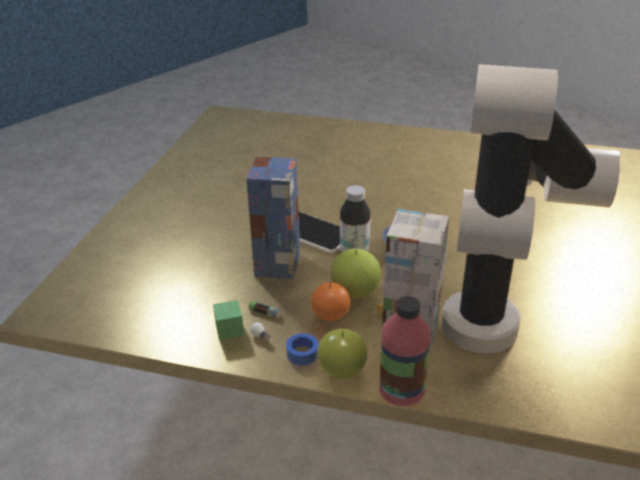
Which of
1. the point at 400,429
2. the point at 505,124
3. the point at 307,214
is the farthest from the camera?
the point at 400,429

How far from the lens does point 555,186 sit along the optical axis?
105.9 centimetres

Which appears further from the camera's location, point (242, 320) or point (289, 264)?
point (289, 264)

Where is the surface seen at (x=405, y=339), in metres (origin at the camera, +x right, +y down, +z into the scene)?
(0.108, 0.125, 0.906)

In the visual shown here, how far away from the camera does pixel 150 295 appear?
116.7cm

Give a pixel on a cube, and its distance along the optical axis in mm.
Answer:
(228, 319), 1060 mm

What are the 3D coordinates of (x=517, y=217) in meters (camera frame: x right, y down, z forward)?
(0.257, -0.029, 0.937)

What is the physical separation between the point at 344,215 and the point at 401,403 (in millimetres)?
349

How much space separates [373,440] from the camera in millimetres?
1706

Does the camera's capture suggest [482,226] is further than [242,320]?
No

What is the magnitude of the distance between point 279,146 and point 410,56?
94.39 inches

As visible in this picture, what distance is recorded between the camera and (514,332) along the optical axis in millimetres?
1041

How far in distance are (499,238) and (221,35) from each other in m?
3.161

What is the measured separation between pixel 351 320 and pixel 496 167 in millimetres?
343

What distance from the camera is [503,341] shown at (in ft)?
3.395

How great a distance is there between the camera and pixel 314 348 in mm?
1032

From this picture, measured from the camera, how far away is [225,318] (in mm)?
1058

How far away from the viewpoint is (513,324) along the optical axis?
41.18 inches
